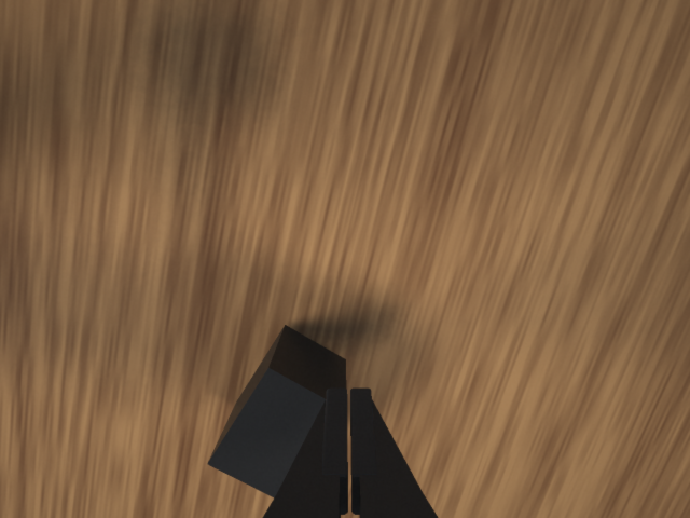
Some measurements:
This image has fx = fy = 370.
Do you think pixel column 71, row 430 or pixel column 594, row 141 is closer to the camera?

Pixel column 594, row 141

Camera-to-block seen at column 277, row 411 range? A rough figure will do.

14 cm

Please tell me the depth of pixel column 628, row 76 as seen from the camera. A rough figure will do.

16 cm

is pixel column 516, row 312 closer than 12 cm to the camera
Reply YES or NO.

NO

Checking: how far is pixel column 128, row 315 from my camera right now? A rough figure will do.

18 cm

